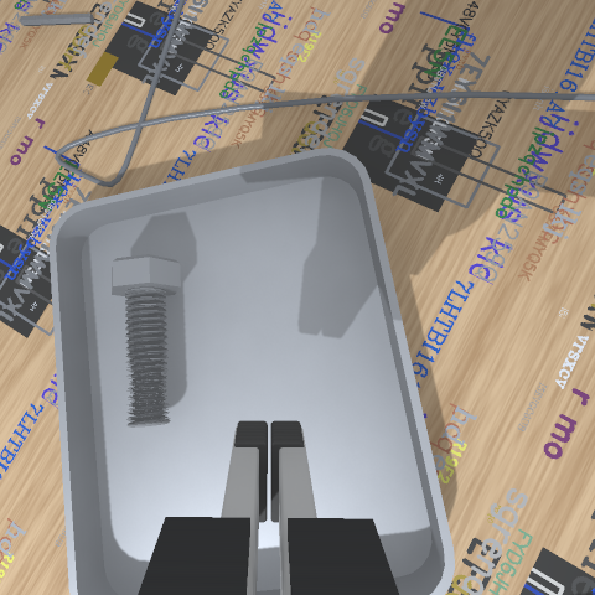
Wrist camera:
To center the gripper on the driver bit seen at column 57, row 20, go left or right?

left

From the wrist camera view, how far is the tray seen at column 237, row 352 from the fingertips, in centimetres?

approximately 7.8 cm

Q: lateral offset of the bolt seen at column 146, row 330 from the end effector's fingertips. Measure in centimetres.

left 5.7 cm

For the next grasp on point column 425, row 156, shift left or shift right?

right

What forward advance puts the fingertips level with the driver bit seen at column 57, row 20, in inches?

approximately 6.4 in

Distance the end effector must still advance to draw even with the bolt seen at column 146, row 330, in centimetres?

approximately 6.3 cm

